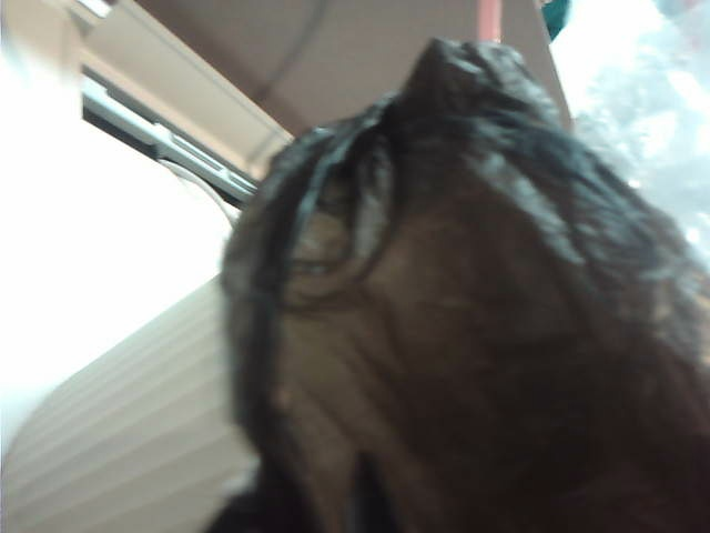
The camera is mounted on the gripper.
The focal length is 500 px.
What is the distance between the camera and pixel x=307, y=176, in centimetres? 10.7
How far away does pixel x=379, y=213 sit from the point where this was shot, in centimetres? 10.4
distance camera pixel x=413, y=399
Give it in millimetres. 90
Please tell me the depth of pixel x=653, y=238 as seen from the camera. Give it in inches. 3.8
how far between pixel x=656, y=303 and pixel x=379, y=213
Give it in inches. 2.1
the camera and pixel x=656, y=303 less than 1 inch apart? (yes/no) No
